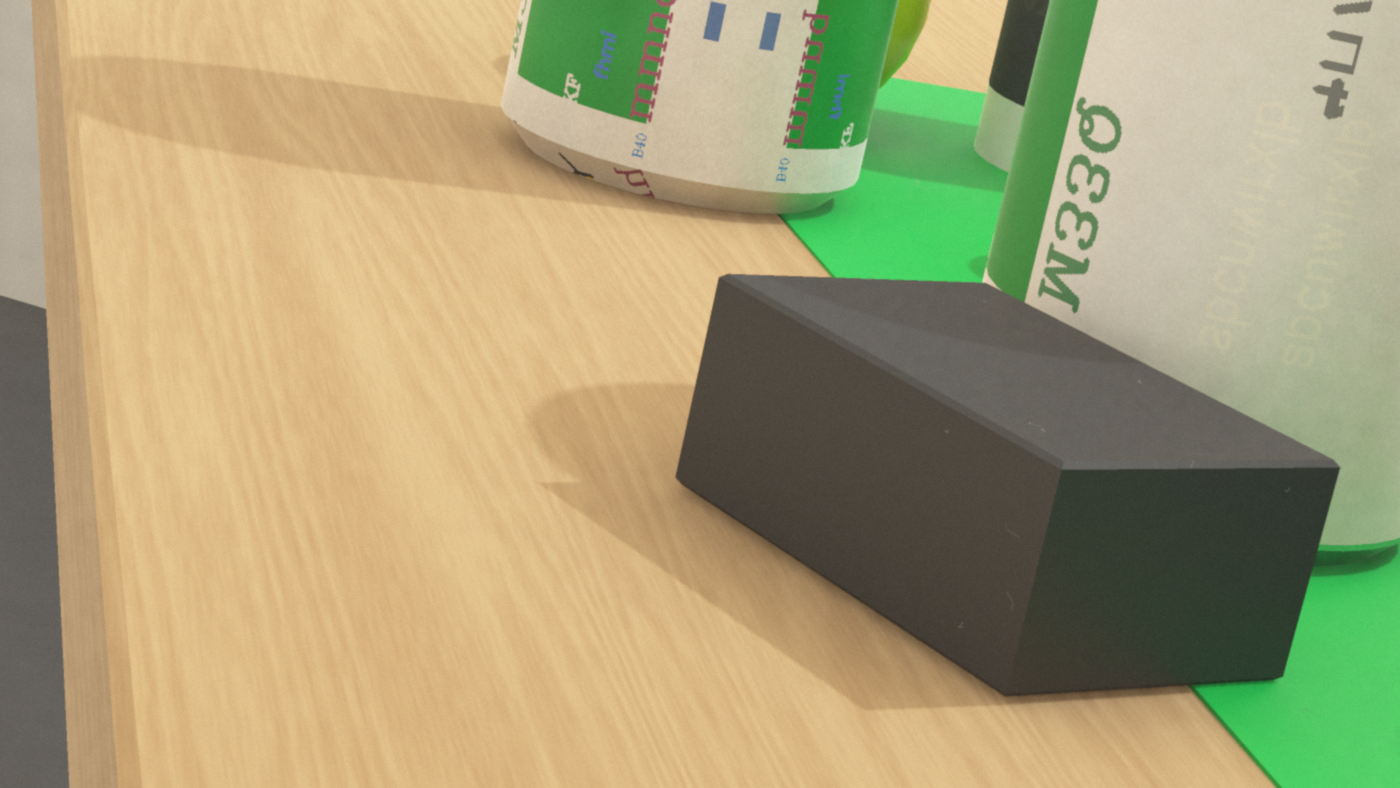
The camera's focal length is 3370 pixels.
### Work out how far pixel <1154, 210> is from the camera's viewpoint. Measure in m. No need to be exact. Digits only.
0.48

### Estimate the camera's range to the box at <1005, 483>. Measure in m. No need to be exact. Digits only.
0.42

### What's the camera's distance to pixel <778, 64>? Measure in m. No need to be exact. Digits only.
0.64

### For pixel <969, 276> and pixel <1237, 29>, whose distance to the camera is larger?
pixel <969, 276>

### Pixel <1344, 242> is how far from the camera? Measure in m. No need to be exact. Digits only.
0.48

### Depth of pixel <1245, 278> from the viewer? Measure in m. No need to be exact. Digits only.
0.48

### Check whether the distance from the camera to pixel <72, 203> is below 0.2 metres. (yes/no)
No

